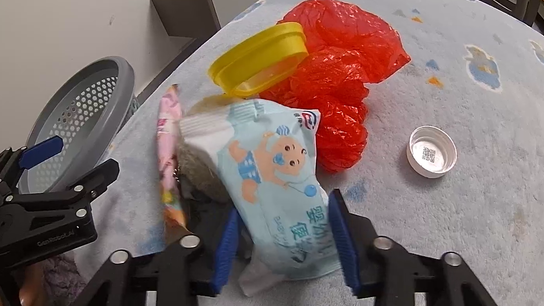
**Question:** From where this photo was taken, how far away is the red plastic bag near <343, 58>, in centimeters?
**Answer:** 13.6 centimeters

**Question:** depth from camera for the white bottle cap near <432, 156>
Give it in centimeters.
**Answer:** 16.1 centimeters

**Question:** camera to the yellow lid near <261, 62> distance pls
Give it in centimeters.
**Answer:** 13.3 centimeters

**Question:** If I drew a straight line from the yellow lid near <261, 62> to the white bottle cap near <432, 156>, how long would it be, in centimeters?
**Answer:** 14.1 centimeters

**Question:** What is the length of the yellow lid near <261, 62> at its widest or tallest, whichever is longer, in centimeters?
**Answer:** 6.2 centimeters

